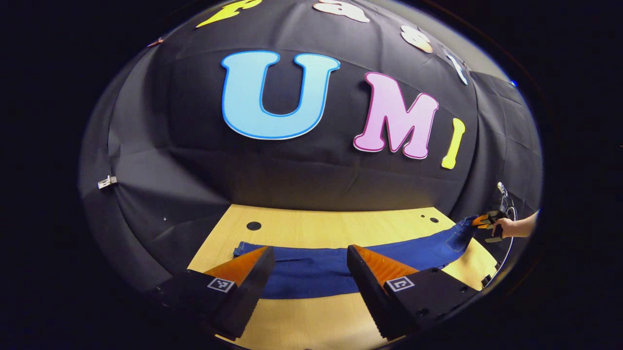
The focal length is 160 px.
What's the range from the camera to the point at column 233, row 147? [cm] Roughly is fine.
~41 cm
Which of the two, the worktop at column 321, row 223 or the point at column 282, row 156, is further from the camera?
the worktop at column 321, row 223
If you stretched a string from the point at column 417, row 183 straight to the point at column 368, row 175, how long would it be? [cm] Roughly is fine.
~26 cm
